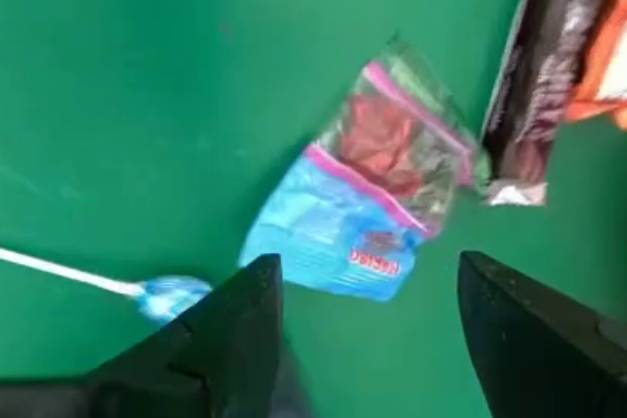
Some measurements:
from the camera's view, the blue-wrapped sweet at (345, 185) is, relative to the lollipop at (169, 296), on the right.
Along the image's vertical axis, the lollipop at (169, 296) is displaced from the blue-wrapped sweet at (345, 185) in this direction: down.
